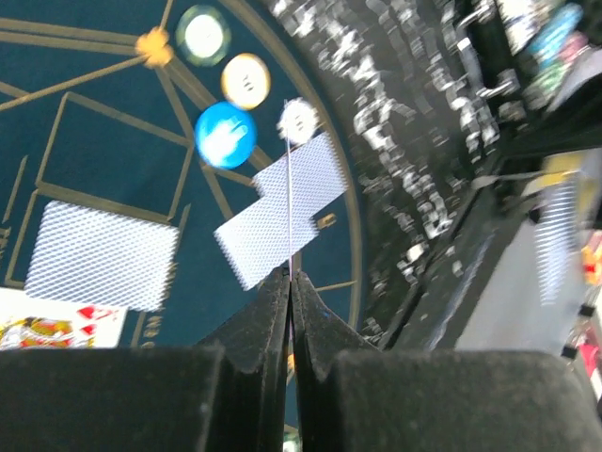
Check whether pixel (409,197) lies at a greater depth than pixel (125,299). (yes/no)
Yes
Work out which of pixel (365,126) and pixel (253,280) is closer to the camera.
Pixel (253,280)
Depth estimate for pixel (156,118), please. No need to be exact. Spell it out.
Twenty-nine centimetres
is pixel (241,225) further away than 20 centimetres from cam
(yes/no)
Yes
Need depth of pixel (203,250) from the camera. No need to be exact. Spell it out.
Thirty-two centimetres
